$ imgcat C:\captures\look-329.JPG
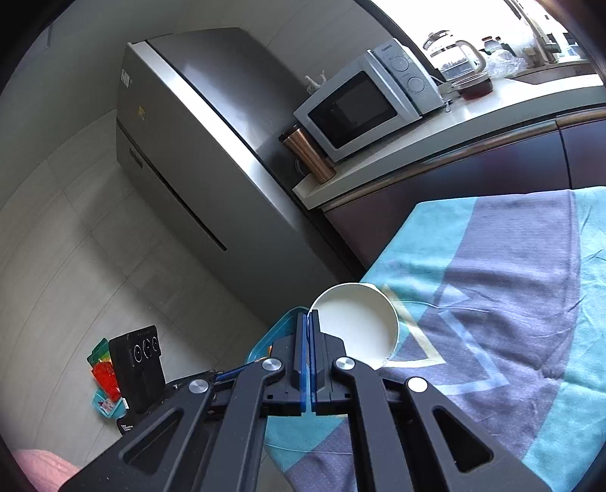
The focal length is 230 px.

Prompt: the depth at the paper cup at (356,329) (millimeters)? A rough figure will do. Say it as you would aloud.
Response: one hundred forty-three millimetres

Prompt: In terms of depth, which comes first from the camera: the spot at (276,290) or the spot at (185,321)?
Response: the spot at (276,290)

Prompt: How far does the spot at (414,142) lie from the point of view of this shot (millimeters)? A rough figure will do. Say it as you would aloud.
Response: four hundred nineteen millimetres

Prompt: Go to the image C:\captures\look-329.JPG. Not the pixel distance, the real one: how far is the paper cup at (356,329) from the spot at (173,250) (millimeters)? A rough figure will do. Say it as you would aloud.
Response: one thousand four hundred twenty-two millimetres

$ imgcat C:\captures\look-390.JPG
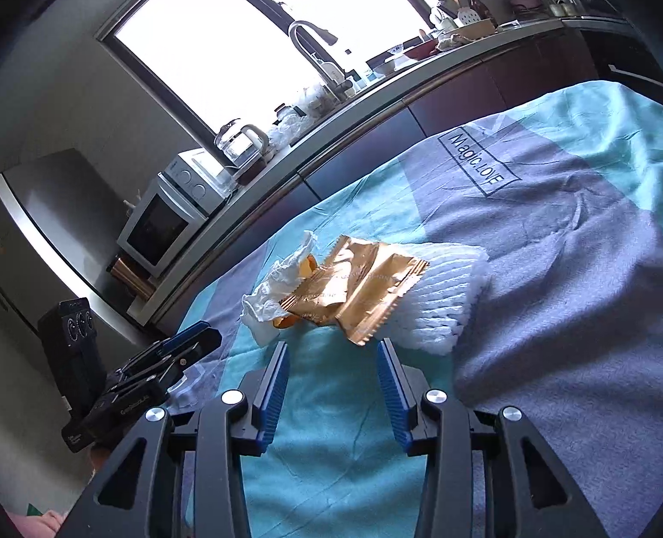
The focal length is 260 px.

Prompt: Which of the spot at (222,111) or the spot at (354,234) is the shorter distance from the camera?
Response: the spot at (354,234)

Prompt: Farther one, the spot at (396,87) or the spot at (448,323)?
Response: the spot at (396,87)

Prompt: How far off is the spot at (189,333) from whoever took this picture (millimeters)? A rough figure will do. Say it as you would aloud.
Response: two hundred twenty-one millimetres

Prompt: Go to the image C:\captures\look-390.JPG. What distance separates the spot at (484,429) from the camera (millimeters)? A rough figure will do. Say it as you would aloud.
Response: sixty-one millimetres

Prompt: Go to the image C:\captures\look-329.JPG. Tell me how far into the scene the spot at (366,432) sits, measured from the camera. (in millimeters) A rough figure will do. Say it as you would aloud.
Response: forty-seven millimetres

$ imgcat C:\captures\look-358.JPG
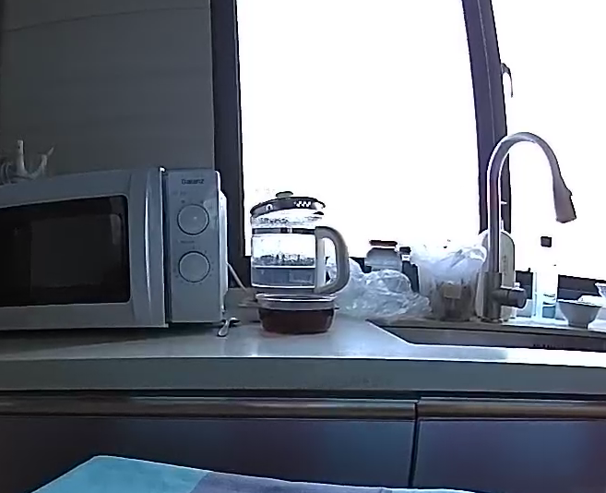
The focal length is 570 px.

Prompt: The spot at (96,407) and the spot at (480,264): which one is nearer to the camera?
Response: the spot at (96,407)

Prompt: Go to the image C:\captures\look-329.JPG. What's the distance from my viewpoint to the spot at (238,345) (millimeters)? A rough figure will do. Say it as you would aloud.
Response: one thousand four hundred twenty-one millimetres

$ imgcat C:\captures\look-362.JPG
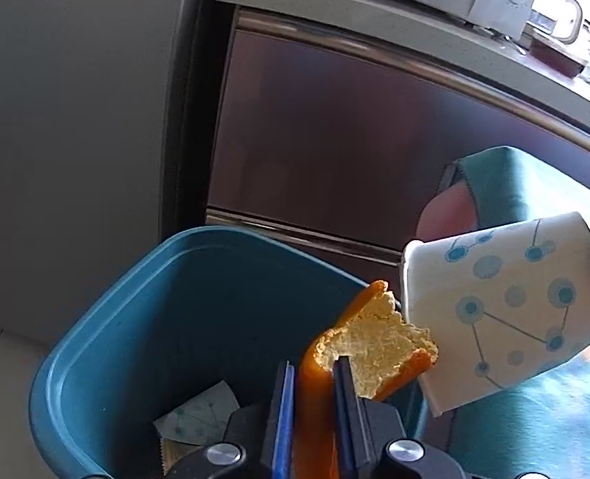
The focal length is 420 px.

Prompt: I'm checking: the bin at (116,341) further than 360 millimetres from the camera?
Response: no

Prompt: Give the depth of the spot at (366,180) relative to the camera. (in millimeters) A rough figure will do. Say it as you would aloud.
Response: six hundred twenty millimetres

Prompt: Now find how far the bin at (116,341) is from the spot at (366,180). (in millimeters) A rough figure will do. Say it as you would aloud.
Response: four hundred sixty-four millimetres

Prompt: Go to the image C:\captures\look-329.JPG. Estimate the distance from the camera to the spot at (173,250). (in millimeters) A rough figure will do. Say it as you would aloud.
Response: one thousand two hundred eighty millimetres

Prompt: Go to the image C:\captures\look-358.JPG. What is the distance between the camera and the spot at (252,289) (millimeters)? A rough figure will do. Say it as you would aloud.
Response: one thousand one hundred fifty-six millimetres

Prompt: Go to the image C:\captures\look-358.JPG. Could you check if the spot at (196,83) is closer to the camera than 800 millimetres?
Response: no

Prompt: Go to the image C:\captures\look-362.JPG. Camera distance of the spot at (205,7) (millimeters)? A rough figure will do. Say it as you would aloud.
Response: four hundred sixty-eight millimetres

